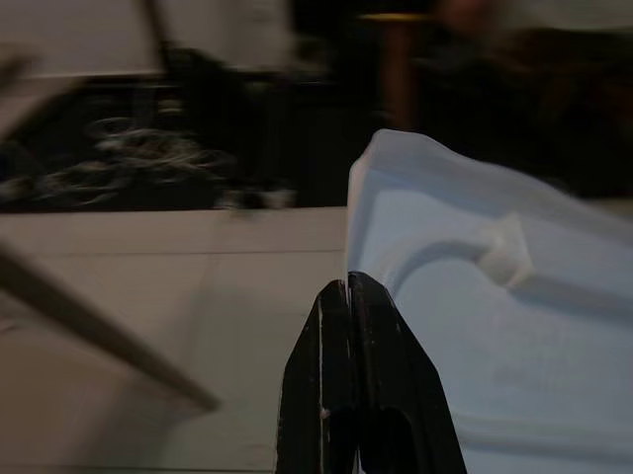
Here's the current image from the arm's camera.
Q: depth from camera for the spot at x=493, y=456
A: 108 mm
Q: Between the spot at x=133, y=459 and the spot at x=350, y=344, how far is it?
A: 923 mm
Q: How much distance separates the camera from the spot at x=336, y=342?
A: 77 mm
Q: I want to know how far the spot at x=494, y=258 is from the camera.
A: 144 mm
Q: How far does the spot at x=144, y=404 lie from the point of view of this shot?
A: 858 mm
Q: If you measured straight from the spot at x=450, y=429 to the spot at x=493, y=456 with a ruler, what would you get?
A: 59 mm
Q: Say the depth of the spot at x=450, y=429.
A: 64 mm
